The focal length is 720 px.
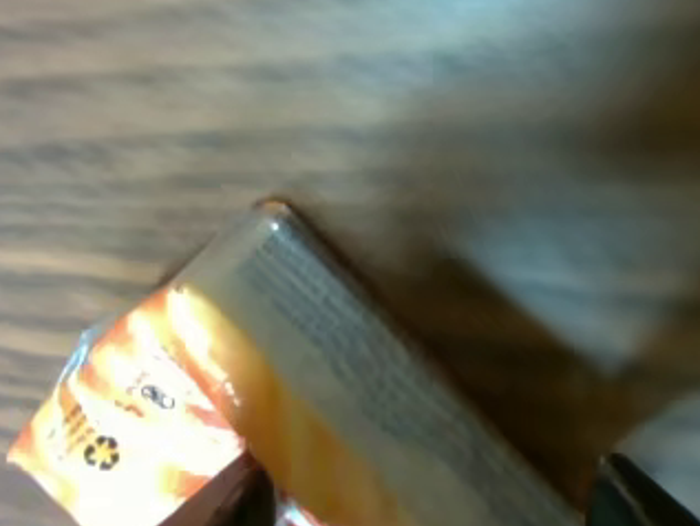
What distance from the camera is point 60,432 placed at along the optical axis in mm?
112

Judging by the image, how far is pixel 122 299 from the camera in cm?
11.9

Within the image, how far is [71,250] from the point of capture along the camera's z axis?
0.117 meters

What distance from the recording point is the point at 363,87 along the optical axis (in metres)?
0.085

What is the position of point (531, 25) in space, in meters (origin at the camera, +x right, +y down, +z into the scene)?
(0.019, -0.026, 0.074)

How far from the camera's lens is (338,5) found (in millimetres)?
81

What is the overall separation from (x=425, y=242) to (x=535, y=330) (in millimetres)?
19

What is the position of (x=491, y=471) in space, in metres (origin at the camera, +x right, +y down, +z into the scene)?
(0.019, 0.028, 0.097)

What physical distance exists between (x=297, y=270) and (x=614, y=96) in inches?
1.76

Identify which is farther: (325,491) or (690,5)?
(325,491)

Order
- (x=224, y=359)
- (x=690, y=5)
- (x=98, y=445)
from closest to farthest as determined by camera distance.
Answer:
(x=690, y=5) < (x=224, y=359) < (x=98, y=445)

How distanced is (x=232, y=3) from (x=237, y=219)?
0.029 metres

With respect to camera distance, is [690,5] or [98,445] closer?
[690,5]

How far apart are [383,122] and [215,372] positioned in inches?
1.42

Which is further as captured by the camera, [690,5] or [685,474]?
[685,474]

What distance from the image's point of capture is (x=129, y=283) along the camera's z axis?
0.117 m

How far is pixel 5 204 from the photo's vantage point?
117 millimetres

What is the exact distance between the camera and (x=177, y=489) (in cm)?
10.5

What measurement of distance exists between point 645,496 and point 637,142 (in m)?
0.039

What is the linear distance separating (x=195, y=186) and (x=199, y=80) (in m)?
0.016

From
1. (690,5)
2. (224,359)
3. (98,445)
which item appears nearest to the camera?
(690,5)

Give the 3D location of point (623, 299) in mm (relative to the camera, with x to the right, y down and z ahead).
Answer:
(35, 5, 88)

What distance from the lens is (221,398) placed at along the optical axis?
89mm
